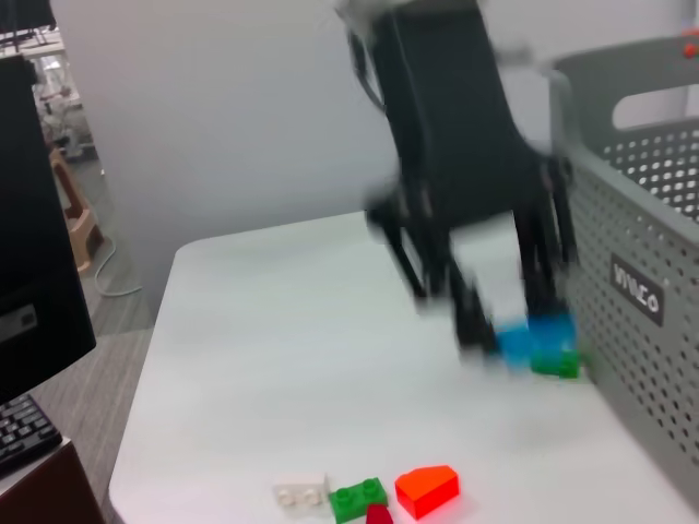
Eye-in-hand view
(1) Compute the depth of the spot at (323,105) in camera coordinates. Give it in inches. No need to be exact.
Solution: Approximately 29 inches.
(2) Compute the depth of the spot at (326,439) in camera coordinates. Give it in inches. No need to be exact.
Solution: Approximately 17 inches.
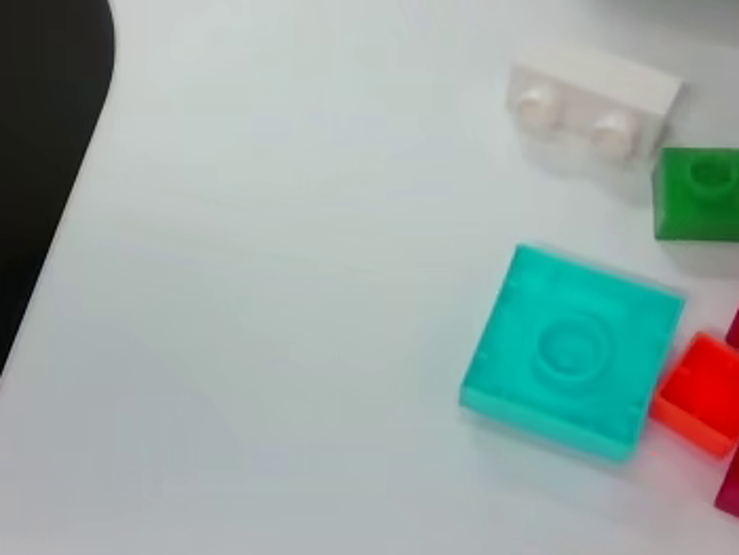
(3) Compute the depth of the spot at (81,222) in camera coordinates. Give it in inches. No need to be exact.
Solution: Approximately 10 inches.
(4) Compute the depth of the spot at (93,547) in camera coordinates. Give it in inches. No need to be exact.
Solution: Approximately 9 inches.
